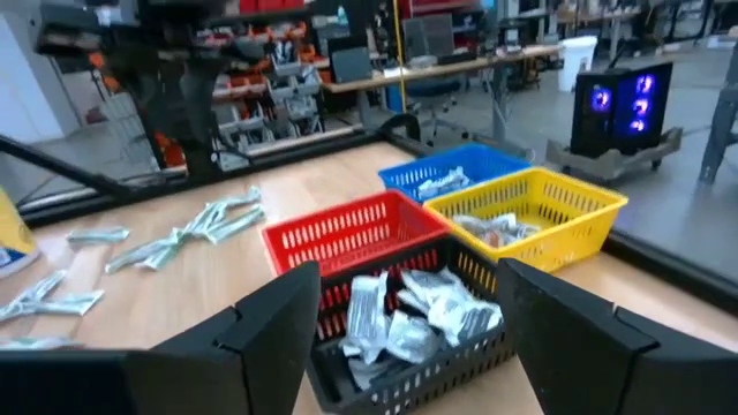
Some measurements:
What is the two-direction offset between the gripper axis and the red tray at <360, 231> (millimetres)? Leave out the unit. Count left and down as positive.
(22, 110)
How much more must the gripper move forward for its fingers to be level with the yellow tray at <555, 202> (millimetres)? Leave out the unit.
280
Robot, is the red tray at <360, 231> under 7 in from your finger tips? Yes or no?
No
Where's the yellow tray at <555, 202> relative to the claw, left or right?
right
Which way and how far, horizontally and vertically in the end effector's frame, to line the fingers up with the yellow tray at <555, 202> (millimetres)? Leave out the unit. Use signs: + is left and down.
(-186, 75)
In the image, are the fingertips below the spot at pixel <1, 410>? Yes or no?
No
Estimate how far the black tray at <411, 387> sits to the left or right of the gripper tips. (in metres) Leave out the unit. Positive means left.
-0.013
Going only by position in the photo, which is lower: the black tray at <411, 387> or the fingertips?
The black tray at <411, 387>
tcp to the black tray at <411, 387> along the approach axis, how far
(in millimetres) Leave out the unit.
74
